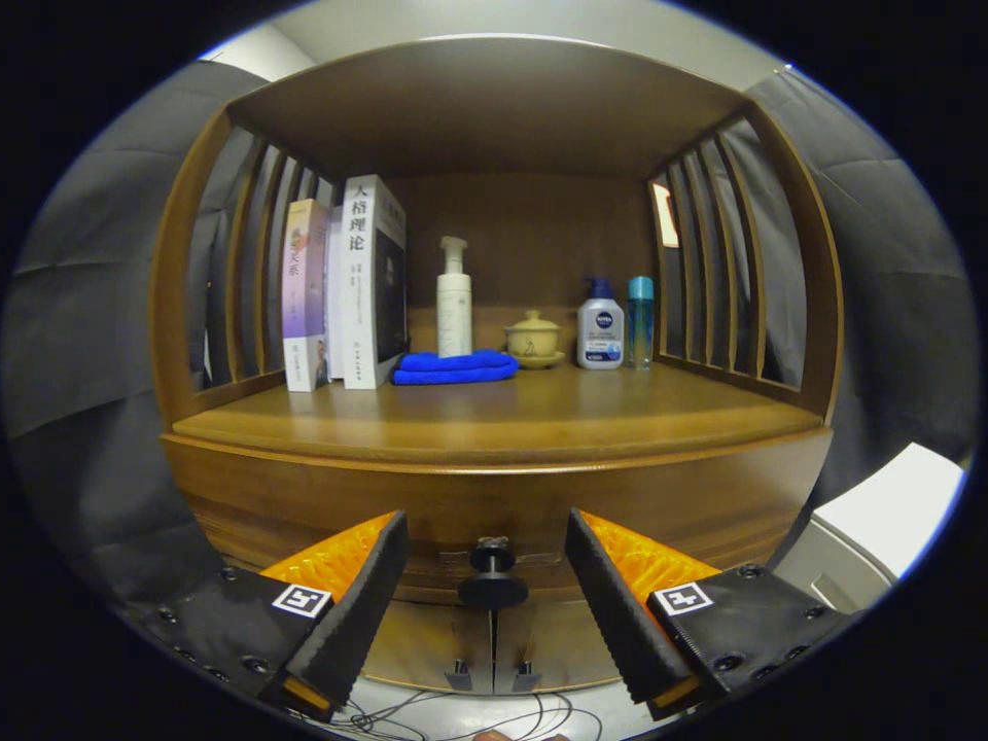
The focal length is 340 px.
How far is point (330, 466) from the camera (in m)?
0.170
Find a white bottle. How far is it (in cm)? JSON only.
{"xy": [455, 281], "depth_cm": 39.6}
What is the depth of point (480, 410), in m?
0.257
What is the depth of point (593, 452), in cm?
17.8
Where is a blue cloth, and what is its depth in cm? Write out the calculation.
Position in the image: (491, 366)
Endpoints: (395, 370), (518, 364)
Span in pixels = √((518 - 395)² + (370 - 364)²) = 123 px
Physical span ≈ 13.2 cm
Depth = focal length · physical span / span in pixels = 340 · 13.2 / 123 = 36.5 cm
